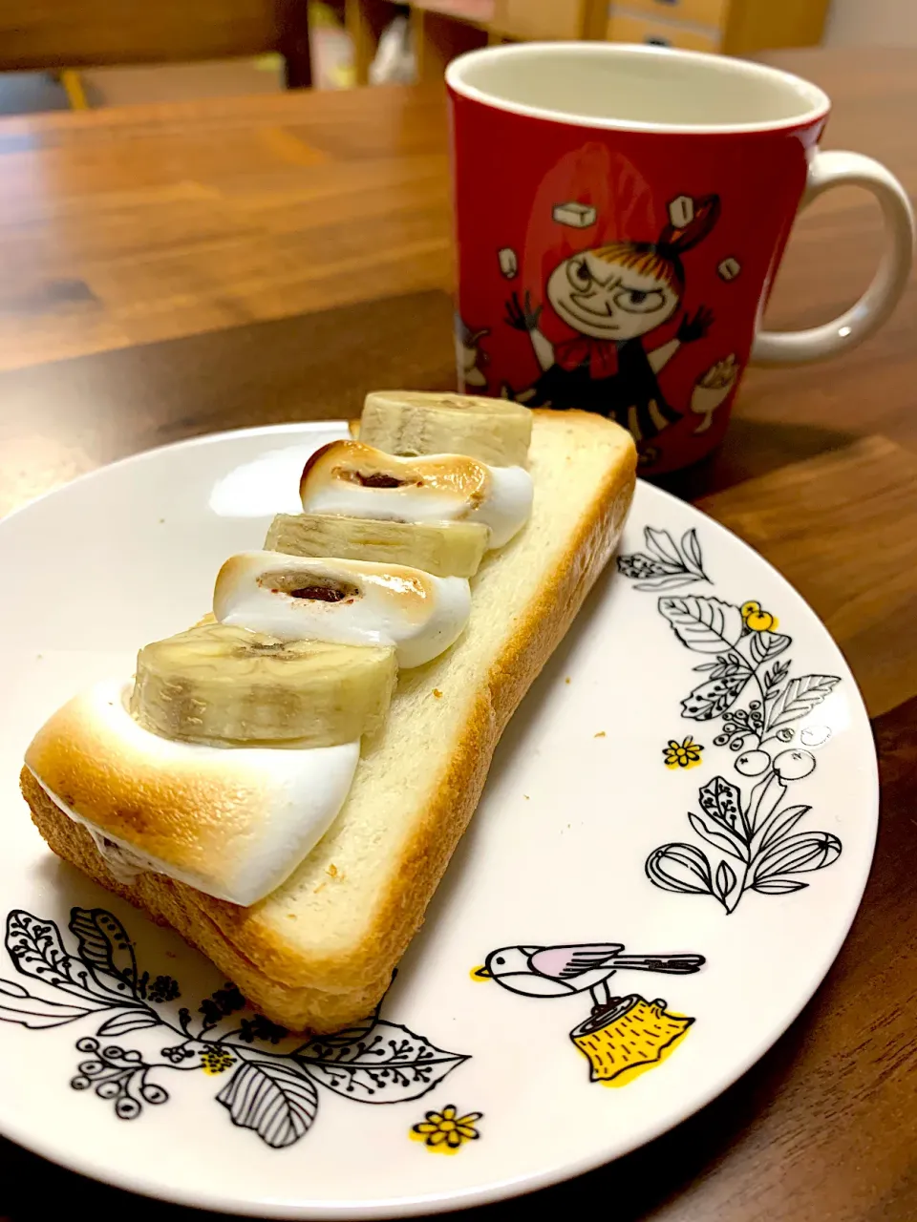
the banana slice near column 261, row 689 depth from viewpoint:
21.8 cm
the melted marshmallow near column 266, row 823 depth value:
20.9 cm
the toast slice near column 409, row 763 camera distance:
23.5 cm
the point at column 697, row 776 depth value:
25.1 cm
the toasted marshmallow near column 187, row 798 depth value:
21.2 cm
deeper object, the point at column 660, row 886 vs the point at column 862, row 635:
the point at column 862, row 635
